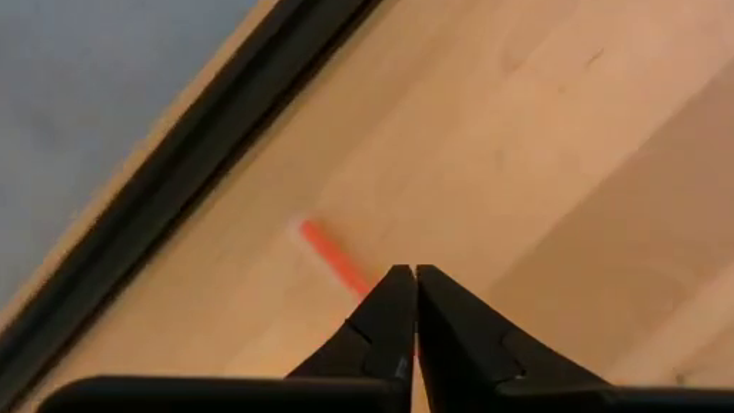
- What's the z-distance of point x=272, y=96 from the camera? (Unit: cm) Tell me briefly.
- I'd say 20 cm.
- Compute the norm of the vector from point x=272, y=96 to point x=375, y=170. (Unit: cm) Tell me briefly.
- I get 5 cm.
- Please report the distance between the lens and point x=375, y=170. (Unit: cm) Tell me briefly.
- About 20 cm.
